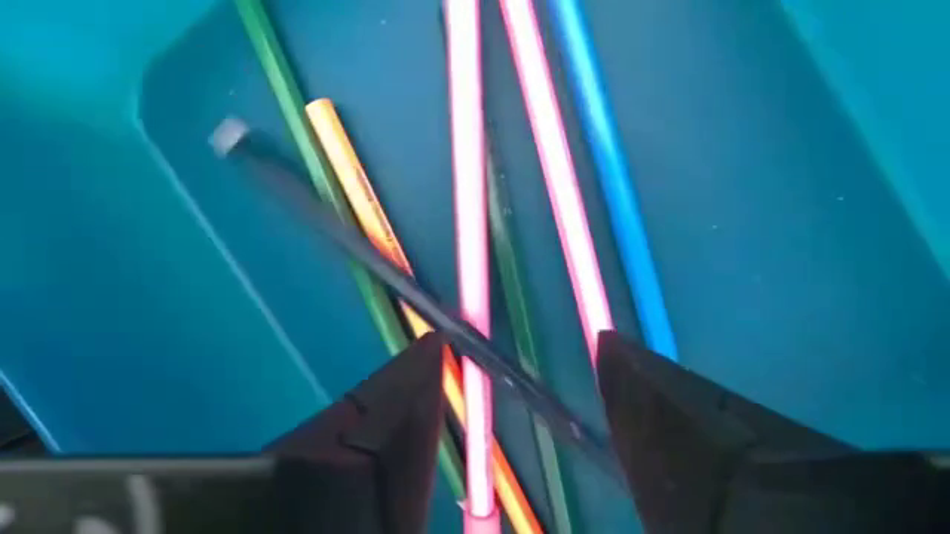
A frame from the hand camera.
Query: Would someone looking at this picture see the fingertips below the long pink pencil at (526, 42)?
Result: Yes.
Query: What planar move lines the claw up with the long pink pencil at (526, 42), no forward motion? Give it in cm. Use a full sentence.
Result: In the wrist camera view, aligning the jaws with the long pink pencil at (526, 42) takes a move of 0.2 centimetres right and 6.9 centimetres up.
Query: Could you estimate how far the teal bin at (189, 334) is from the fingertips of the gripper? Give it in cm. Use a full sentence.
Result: The distance from the fingertips to the teal bin is 9.8 centimetres.
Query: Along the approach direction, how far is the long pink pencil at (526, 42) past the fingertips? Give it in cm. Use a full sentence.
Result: The forward offset of the long pink pencil at (526, 42) from the gripper's fingertips along the gripper's pointing direction is 4.0 centimetres.
